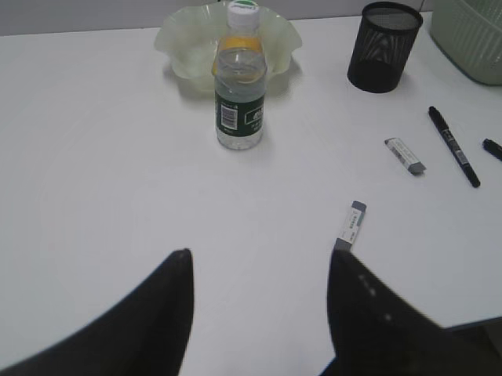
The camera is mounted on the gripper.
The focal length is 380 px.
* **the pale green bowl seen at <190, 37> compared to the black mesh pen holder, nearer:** The black mesh pen holder.
